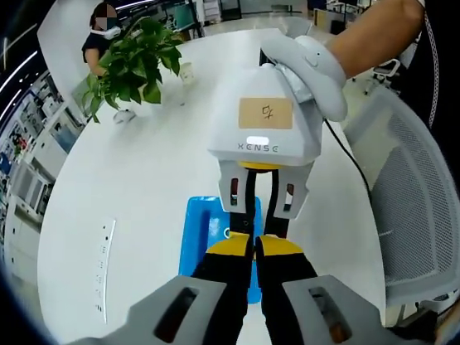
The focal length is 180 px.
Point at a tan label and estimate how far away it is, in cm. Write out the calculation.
Pixel: (272, 114)
Edges: (239, 113), (292, 113)
Size in pixels = 292 − 239 = 53 px
Real size ≈ 2.6 cm
Distance from the camera = focal length × real size ÷ size in pixels = 180 × 2.6 ÷ 53 = 8.8 cm
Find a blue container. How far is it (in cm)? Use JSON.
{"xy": [205, 228], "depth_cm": 29.4}
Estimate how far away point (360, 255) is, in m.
0.23
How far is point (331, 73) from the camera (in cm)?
7.5
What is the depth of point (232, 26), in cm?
388.5
